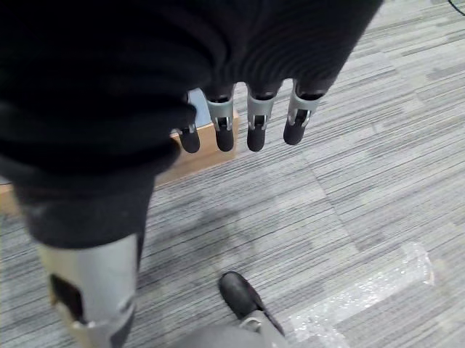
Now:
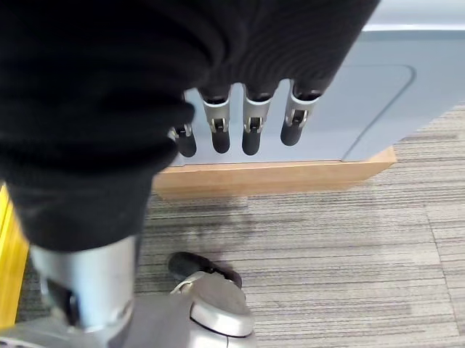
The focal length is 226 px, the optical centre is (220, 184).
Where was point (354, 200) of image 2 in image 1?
[242, 166]
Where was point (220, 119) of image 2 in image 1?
on the gripper
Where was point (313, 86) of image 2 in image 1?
on the gripper
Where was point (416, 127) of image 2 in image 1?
hidden
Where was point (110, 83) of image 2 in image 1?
on the gripper
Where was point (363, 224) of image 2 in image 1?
[255, 184]
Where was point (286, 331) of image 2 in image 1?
[207, 307]
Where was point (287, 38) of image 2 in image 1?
on the gripper
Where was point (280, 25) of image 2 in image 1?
on the gripper
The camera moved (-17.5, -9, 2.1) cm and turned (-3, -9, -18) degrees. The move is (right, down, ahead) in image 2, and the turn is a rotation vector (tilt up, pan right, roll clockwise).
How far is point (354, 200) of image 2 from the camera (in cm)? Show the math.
In image 1: (242, 166)
Lens distortion: small
Without the rotation = (242, 166) rotated by (3, 9, 18) degrees = (285, 167)
Parallax in x = 285 - 354 = -69 px
Pixels from centre = 285 - 220 = 65 px
Depth = (focal length * move right - pixels from centre * move ahead) / parallax = (226 * (-17.5) - 65 * 2.1) / (-69) = (-3955 - 136.5) / (-69) = -4091.5 / (-69) = 59.3 cm
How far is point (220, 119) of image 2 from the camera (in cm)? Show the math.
In image 1: it moves with the camera, so can't triangulate
Depth by eye: about 15.1 cm
